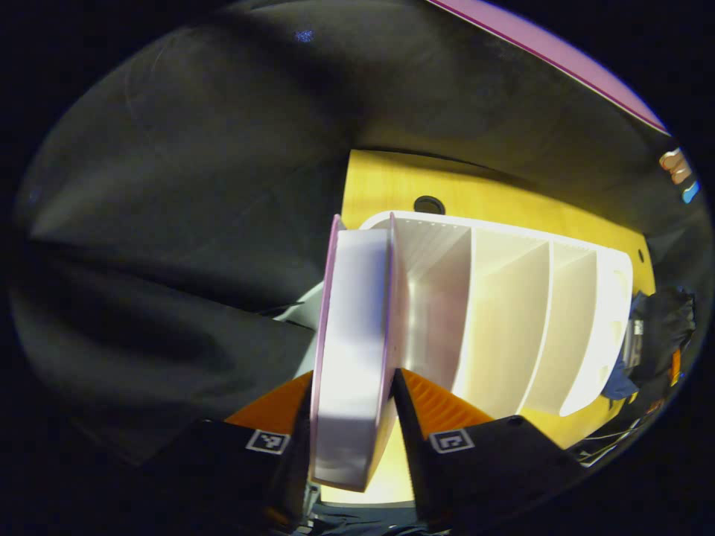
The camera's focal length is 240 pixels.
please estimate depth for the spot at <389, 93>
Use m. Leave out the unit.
0.165
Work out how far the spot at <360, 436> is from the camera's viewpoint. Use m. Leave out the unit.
0.085
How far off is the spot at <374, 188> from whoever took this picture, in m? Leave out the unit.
0.328
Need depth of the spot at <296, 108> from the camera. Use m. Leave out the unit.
0.175
